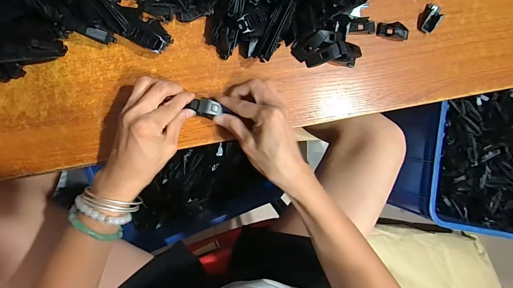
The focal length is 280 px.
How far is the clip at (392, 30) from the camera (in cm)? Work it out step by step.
Edges: (376, 28), (408, 33)
Actual size ≈ 4.4 cm
Size in the image = √((408 − 376)² + (33 − 28)²) = 32 px
Distance = focal length × actual size / size in the image = 280 × 4.4 / 32 = 38.5 cm
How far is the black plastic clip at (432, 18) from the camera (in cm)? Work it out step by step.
Edges: (439, 6), (420, 31)
Actual size ≈ 4.2 cm
Size in the image = √((439 − 420)² + (31 − 6)²) = 31 px
Distance = focal length × actual size / size in the image = 280 × 4.2 / 31 = 37.9 cm
